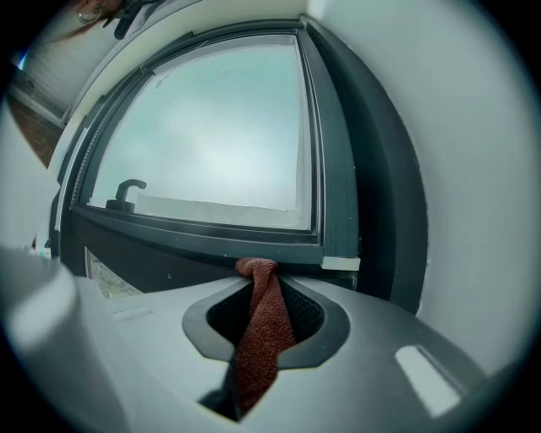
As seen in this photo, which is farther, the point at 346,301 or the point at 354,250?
the point at 354,250

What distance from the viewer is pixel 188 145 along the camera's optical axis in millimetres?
225

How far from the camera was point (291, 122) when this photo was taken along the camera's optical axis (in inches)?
8.74

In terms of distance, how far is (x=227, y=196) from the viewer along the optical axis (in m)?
0.202

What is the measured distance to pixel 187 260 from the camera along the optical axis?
11.7 centimetres

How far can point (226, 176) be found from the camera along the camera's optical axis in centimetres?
20.8

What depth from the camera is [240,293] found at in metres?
0.072

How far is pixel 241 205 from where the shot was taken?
198 mm

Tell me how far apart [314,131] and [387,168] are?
102mm

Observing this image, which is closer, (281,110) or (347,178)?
(347,178)

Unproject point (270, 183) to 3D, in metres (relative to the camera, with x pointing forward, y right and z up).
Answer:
(0.203, -0.003, 0.045)

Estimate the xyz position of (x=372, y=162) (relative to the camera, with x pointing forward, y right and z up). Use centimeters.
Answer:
(9.5, 9.2, 4.5)

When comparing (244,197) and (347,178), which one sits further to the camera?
(244,197)

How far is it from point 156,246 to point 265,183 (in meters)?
0.171

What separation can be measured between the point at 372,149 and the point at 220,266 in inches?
7.27

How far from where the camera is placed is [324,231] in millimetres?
97

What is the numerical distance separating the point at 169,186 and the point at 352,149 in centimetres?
29.9
